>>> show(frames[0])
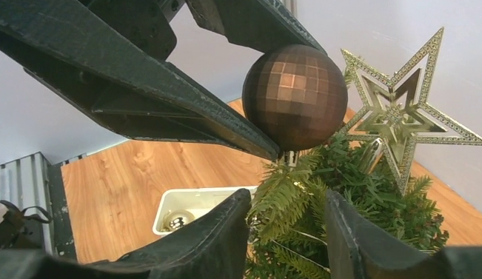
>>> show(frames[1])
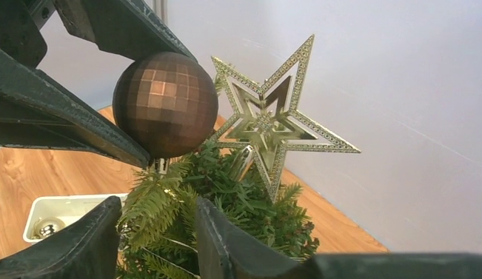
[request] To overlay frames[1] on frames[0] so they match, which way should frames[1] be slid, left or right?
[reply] right
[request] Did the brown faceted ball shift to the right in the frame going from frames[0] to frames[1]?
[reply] no
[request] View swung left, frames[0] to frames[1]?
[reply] no
